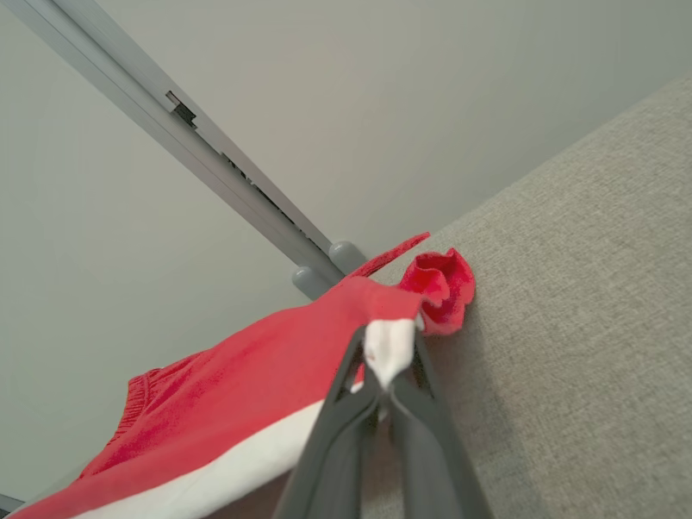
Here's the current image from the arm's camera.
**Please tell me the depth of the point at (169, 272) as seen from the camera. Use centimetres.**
63 cm.

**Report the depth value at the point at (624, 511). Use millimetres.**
98 mm.

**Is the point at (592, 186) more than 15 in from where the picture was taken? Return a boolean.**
False

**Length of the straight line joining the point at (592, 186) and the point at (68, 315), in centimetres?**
73 cm.

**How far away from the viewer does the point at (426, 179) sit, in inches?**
23 in.

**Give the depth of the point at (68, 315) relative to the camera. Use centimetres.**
68 cm.

